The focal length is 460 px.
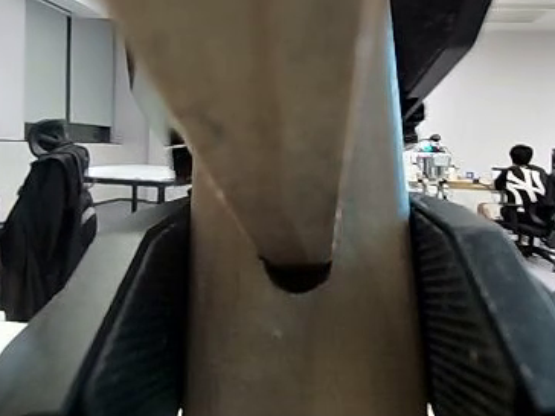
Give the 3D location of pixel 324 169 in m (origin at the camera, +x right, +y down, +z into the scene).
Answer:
(0.006, -0.005, 0.061)

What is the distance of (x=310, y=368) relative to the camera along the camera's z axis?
0.247ft

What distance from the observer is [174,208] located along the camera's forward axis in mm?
84

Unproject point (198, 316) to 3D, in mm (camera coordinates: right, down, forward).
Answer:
(-13, 18, 80)

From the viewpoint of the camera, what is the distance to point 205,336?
7.9cm

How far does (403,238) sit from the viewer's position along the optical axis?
0.08m

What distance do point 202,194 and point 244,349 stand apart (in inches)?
1.04

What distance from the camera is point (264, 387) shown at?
0.08m

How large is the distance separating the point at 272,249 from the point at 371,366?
0.03 m

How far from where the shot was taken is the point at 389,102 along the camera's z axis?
8.0cm

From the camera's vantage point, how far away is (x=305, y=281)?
0.07 metres

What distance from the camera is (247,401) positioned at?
77 mm

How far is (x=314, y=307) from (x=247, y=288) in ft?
0.04

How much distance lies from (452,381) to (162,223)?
51mm

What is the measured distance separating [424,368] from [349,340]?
0.051ft

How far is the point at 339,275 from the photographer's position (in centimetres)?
7.5

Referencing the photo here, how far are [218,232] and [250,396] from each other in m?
0.03

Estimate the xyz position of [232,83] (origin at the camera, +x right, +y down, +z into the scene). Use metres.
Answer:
(-0.005, -0.015, 0.053)
